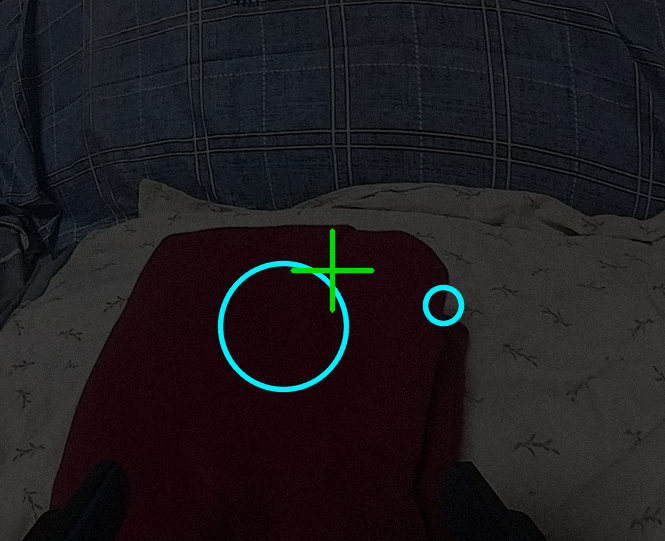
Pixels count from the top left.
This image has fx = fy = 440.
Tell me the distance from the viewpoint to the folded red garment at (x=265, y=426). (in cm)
16.1 cm
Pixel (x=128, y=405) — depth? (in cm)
18.0 cm
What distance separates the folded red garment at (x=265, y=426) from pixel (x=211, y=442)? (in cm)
2.2 cm
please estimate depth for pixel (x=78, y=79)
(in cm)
45.9 cm
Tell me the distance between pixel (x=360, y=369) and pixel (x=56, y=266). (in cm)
42.4 cm
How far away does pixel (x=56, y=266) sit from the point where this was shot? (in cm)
44.0 cm
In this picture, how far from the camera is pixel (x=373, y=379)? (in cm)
16.9 cm
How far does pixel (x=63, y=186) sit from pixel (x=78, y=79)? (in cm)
14.5 cm
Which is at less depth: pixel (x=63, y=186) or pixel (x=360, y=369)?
pixel (x=360, y=369)
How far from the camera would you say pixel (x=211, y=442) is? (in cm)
15.7 cm
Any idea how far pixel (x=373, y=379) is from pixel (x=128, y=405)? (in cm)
11.2 cm
